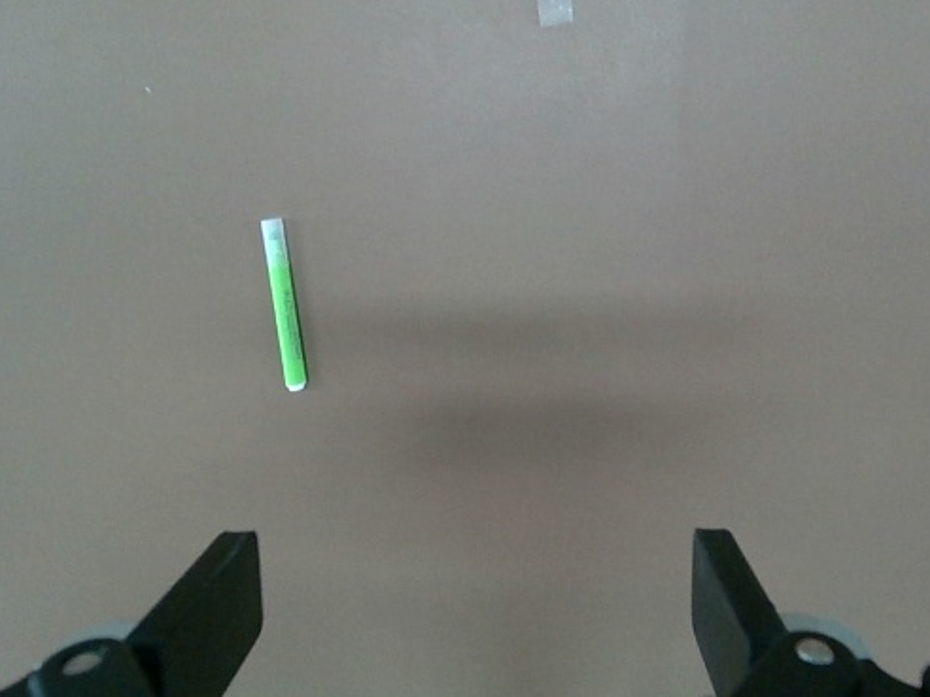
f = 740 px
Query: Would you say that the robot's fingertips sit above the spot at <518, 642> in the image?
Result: Yes.
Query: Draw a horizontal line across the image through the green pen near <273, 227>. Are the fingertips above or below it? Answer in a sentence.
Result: The fingertips appear below the green pen near <273, 227> in the image.
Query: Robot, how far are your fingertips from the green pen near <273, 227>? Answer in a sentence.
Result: I estimate 426mm.
